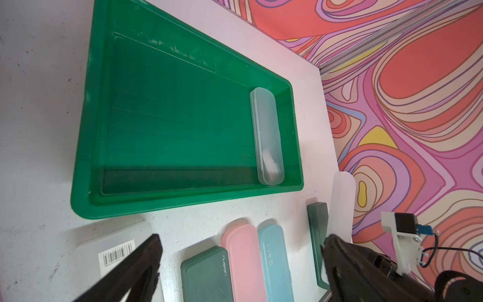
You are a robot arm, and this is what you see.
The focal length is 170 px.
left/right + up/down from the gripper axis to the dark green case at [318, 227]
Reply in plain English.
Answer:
In the gripper frame, pointing the fingers straight at the dark green case at [318, 227] calls for a shift of 20.5 centimetres right and 29.5 centimetres down.
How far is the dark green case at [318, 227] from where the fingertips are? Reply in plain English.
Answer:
Right now, the dark green case at [318, 227] is 44.0 centimetres from the gripper tips.
